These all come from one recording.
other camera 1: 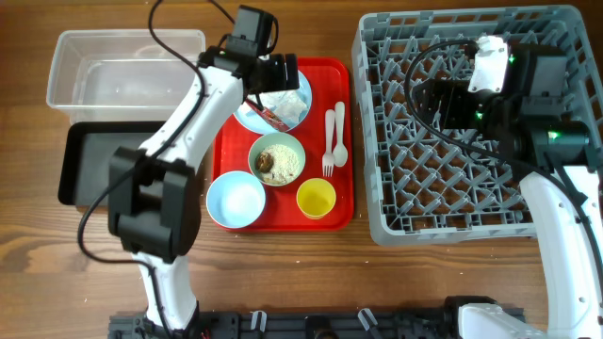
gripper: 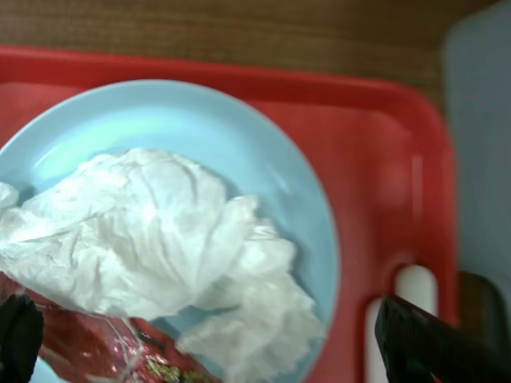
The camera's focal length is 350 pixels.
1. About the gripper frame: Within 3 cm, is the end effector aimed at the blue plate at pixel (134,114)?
No
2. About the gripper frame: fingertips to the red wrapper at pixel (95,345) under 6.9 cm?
No
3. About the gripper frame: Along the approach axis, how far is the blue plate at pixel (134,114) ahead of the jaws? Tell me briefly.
11.9 cm or so.
